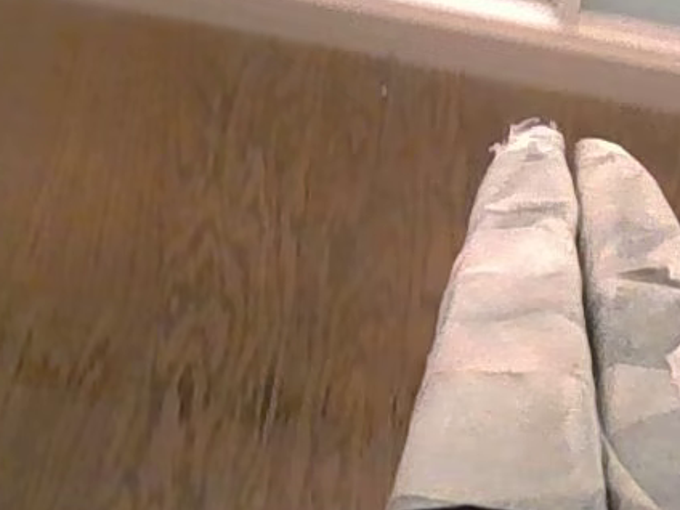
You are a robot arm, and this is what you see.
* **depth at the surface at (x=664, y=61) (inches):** 27.6
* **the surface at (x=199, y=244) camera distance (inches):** 29.5
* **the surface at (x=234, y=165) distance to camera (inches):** 30.2
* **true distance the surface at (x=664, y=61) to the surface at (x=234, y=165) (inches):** 12.5
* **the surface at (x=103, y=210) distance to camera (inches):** 30.0
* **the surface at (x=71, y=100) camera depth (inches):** 31.1
